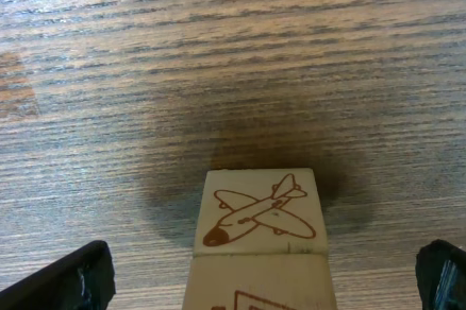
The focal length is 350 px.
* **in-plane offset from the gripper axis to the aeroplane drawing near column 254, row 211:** left by 0.3 centimetres and up by 1.9 centimetres
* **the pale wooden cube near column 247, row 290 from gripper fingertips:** 3.1 centimetres
